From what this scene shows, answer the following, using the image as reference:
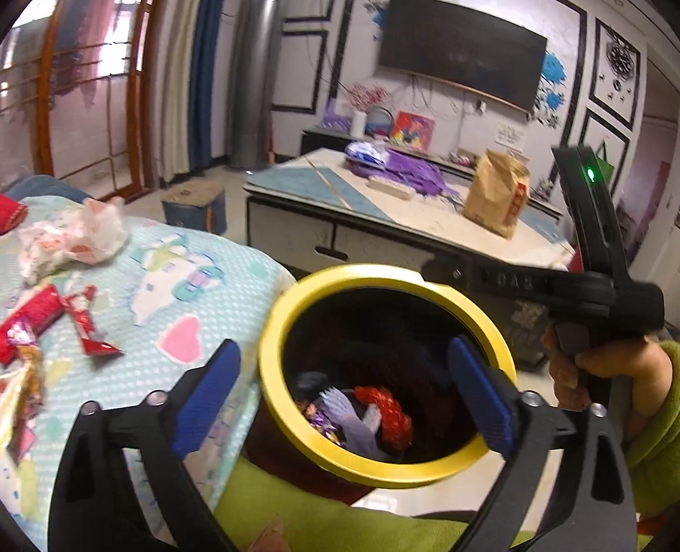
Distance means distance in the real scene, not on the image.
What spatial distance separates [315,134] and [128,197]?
148.0 cm

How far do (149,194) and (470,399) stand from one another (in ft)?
7.371

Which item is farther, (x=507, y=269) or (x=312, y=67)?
(x=312, y=67)

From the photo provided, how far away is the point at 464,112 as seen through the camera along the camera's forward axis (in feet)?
5.388

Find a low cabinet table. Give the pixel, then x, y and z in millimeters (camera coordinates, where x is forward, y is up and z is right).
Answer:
(385, 219), at (709, 150, 121)

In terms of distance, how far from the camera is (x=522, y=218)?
1013 millimetres

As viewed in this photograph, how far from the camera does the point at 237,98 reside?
69.59 inches

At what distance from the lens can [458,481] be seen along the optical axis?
52.9cm

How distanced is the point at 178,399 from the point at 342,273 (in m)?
0.285

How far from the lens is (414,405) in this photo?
391 millimetres

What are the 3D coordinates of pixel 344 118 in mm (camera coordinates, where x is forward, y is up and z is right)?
(1904, 1239, 37)

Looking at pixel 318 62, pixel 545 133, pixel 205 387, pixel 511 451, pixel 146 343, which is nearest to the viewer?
pixel 511 451

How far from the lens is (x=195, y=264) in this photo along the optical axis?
217mm

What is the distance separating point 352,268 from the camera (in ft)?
1.156

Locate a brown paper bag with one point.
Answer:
[496, 201]

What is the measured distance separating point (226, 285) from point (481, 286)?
0.183 meters

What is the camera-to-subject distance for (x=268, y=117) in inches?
79.44

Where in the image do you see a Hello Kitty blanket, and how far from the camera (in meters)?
[186,299], 0.182 meters

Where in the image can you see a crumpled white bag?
(71, 241)

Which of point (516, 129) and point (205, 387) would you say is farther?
point (516, 129)

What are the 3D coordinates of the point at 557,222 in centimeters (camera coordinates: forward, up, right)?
(146.0, 36.9, 154.1)
